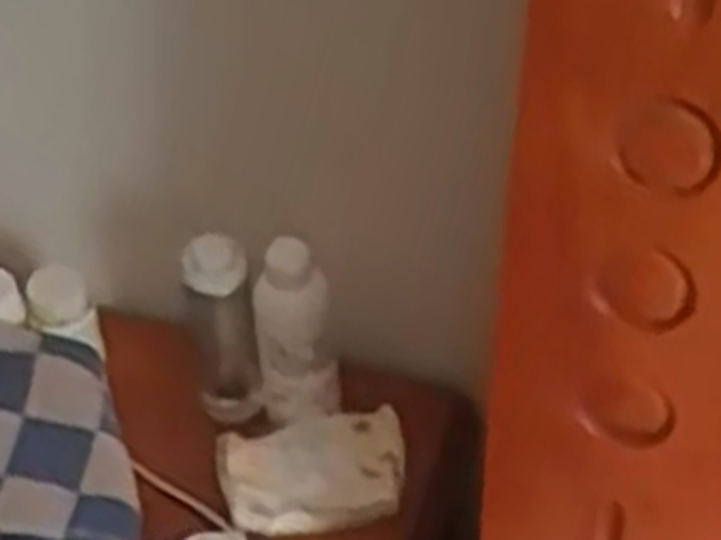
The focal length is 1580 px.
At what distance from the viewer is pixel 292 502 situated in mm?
934

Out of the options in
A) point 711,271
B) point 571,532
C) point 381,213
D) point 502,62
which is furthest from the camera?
point 381,213

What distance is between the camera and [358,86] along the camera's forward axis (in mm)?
990

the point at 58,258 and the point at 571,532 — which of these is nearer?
the point at 571,532

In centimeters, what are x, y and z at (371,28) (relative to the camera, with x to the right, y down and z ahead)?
(0.6, -14.2, 93.9)

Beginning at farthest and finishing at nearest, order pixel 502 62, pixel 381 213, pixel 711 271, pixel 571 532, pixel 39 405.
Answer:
pixel 381 213 > pixel 39 405 > pixel 502 62 > pixel 571 532 > pixel 711 271

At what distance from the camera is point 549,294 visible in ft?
2.22

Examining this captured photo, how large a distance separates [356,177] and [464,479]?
28.0 cm

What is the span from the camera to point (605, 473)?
0.70 m

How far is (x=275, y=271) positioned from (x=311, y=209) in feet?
0.60

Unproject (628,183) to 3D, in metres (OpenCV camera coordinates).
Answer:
(0.105, -0.034, 0.624)

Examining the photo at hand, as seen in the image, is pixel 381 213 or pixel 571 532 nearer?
pixel 571 532

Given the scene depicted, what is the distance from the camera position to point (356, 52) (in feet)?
3.18

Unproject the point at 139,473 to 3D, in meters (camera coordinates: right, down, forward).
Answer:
(-0.138, 0.127, 0.978)

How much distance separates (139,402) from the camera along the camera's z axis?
1.00 metres

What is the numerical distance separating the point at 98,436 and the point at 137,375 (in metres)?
0.08

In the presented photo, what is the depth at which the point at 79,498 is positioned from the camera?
918 millimetres

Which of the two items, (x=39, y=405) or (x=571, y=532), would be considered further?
(x=39, y=405)

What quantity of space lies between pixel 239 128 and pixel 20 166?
0.16 metres

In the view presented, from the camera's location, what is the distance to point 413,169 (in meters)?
1.00

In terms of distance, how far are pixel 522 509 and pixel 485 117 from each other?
25.7cm

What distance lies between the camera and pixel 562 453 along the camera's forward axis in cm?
71.1

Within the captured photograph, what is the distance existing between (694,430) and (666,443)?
14 millimetres
